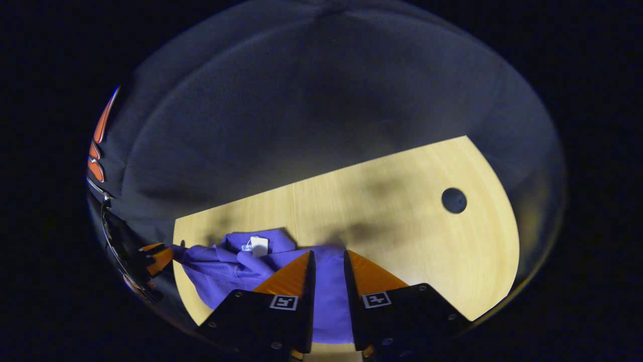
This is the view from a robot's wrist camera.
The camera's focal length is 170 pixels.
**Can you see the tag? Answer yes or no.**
Yes

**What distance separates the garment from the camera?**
About 25 cm

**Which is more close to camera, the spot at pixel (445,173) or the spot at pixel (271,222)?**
The spot at pixel (445,173)

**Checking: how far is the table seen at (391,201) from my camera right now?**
About 27 cm

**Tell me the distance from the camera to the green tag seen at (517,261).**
Not in view

